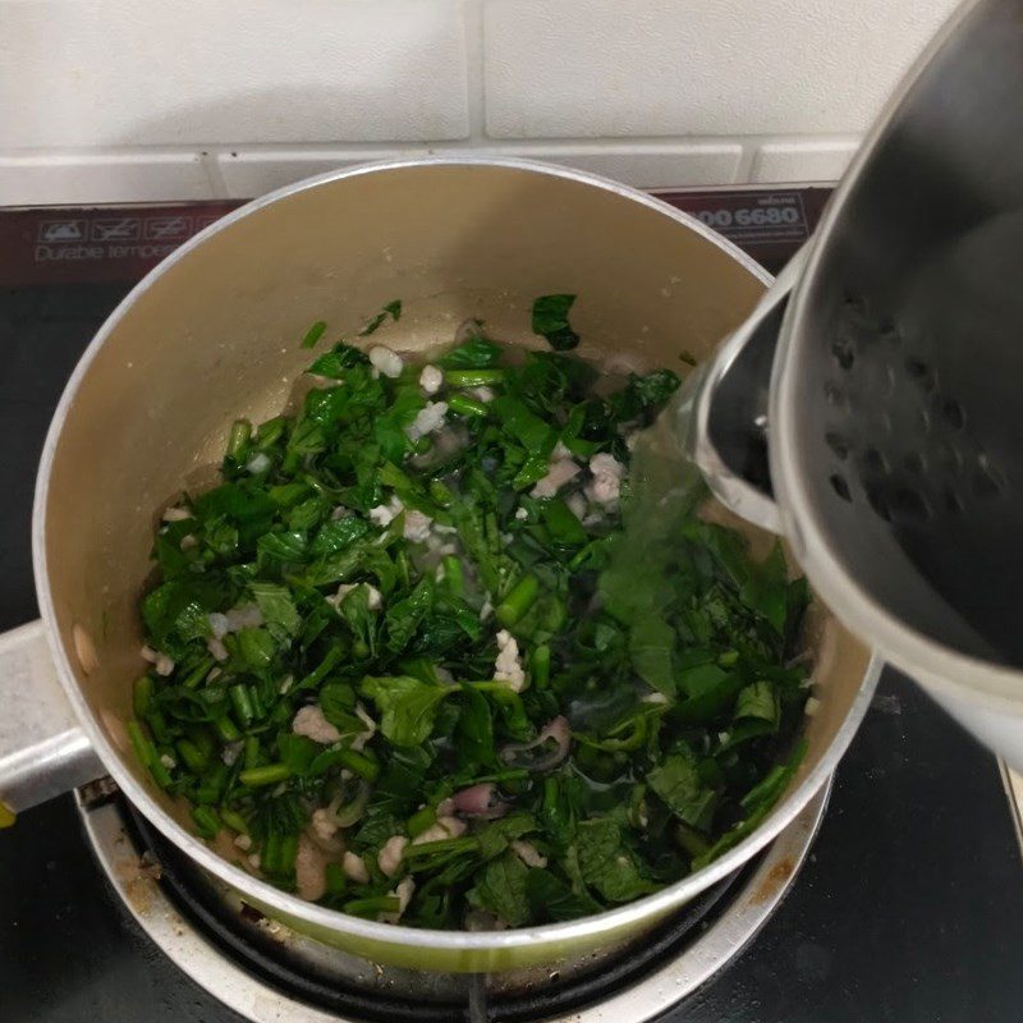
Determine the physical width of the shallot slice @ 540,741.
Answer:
9 millimetres
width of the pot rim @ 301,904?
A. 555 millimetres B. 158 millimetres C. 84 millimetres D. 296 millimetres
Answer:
B
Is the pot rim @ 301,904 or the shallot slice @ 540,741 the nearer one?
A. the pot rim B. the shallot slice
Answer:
A
